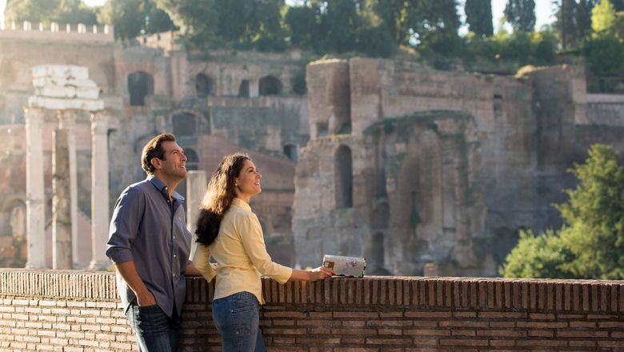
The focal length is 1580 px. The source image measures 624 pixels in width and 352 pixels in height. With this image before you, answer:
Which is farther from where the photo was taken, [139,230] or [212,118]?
[212,118]

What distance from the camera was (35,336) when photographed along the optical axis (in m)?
11.9

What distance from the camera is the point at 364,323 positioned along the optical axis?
10445 millimetres

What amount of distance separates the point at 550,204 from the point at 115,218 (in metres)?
47.8

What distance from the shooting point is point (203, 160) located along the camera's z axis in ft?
193

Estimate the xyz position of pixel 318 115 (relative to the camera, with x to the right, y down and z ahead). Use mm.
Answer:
(207, -2089, 54594)

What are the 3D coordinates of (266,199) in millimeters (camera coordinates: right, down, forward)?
(-1679, 876, 58625)

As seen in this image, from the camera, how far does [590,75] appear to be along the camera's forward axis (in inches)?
2547

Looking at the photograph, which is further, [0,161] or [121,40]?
[121,40]

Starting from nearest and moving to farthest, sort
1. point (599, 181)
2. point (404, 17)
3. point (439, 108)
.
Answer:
point (599, 181)
point (439, 108)
point (404, 17)

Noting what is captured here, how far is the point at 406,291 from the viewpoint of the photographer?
10.2 metres

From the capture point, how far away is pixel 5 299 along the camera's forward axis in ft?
39.8

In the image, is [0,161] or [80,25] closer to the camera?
[0,161]

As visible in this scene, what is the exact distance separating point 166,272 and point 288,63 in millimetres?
57022

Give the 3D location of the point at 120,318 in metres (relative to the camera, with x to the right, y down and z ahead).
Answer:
(-1.36, 1.01, 11.21)

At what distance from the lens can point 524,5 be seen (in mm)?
75625

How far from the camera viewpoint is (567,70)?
6044cm

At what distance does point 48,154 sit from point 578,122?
20.0 m

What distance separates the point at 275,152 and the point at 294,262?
9.69 metres

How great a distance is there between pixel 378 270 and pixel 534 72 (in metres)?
13.3

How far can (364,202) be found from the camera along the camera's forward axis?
53000 millimetres

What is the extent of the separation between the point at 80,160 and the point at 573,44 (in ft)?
84.8

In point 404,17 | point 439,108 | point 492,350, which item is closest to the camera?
point 492,350
